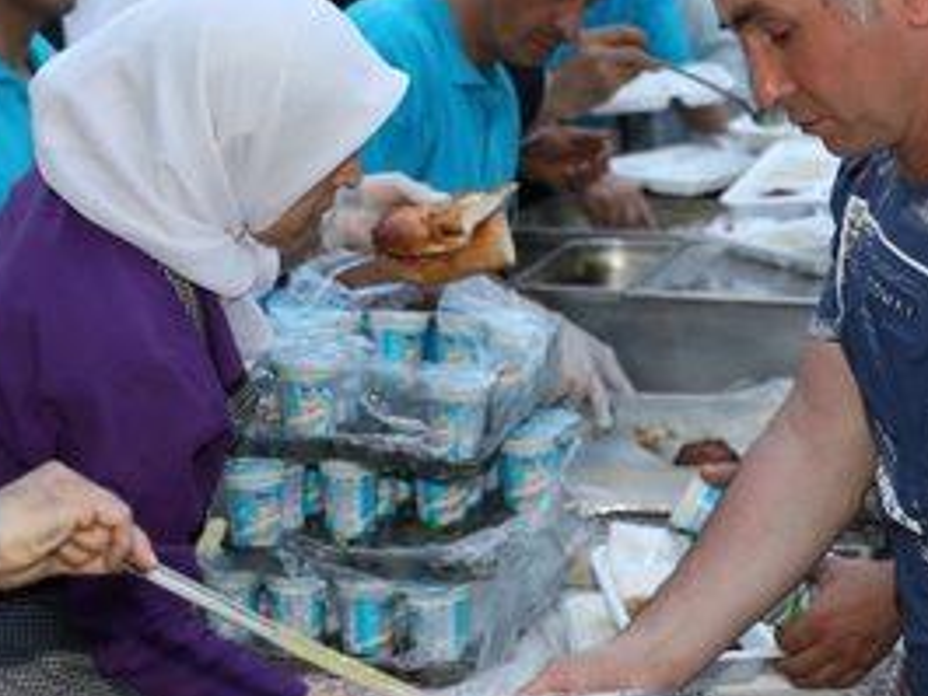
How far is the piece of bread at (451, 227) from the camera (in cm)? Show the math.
Edge pixels: (373, 233), (503, 214)
Physical size: about 19.6 cm
Size in the image = sqrt((503 - 373)^2 + (233 - 214)^2) = 131 px
Focal length: about 2610 px
Distance from the camera = focal length * physical size / size in the image = 2610 * 19.6 / 131 = 390.5 cm
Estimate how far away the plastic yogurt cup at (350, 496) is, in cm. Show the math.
Edge pixels: (349, 460), (349, 544)
Physical size: about 10.2 cm
Size in the image = 544 - 460 = 84 px
Distance from the camera = focal length * physical size / size in the image = 2610 * 10.2 / 84 = 316.9 cm
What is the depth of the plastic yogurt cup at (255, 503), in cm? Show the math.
Edge pixels: (255, 456), (255, 549)
Physical size: about 11.2 cm
Size in the image = 549 - 456 = 93 px
Distance from the camera = focal length * physical size / size in the image = 2610 * 11.2 / 93 = 314.3 cm
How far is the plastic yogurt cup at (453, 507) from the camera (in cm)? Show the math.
Edge pixels: (412, 501), (483, 501)
Physical size: about 8.8 cm
Size in the image = 483 - 412 = 71 px
Distance from the camera = focal length * physical size / size in the image = 2610 * 8.8 / 71 = 323.5 cm
